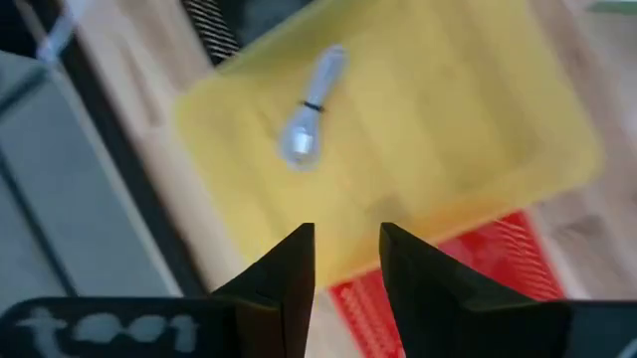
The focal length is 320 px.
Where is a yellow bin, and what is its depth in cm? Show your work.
Position in the image: (459, 139)
Endpoints: (209, 190), (549, 50)
Size in pixels = √((549 − 209)² + (190 − 50)²) = 368 px
Physical size ≈ 29.3 cm
Distance from the camera = focal length × physical size ÷ size in pixels = 320 × 29.3 ÷ 368 = 25.5 cm
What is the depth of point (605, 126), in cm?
24.6
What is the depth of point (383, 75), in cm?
27.6
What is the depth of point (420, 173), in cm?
28.0
